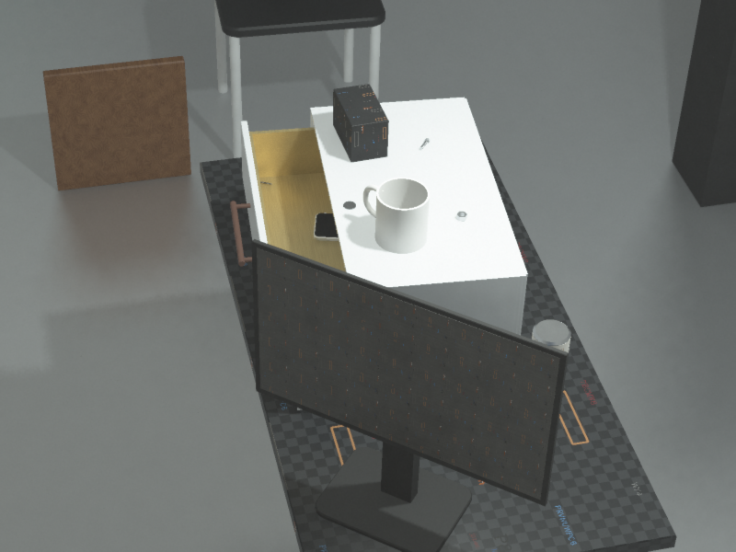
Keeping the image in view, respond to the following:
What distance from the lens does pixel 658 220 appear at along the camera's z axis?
14.448ft

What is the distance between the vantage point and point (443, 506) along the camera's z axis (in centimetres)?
262.0

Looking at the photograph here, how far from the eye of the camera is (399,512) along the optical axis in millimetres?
2607

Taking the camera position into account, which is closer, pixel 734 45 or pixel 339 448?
pixel 339 448

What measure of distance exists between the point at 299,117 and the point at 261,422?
1.24 meters

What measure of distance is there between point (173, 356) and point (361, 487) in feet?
4.57

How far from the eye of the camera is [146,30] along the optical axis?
5070mm

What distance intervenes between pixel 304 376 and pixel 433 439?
0.23 m

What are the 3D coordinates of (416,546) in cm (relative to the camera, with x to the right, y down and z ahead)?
(7.6, 42.7, 255.6)

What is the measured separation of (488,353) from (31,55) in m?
2.99

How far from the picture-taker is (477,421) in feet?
7.93

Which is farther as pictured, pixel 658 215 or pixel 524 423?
pixel 658 215

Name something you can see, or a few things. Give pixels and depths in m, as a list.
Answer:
- mug (400, 214): 2.620 m
- box (361, 122): 2.818 m

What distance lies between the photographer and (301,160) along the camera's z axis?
3.04 meters

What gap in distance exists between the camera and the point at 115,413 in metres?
3.80

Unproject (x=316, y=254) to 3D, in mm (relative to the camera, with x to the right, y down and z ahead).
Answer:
(-93, -39, 2878)

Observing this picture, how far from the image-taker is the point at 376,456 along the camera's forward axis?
8.856 ft

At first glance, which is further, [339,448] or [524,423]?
[339,448]
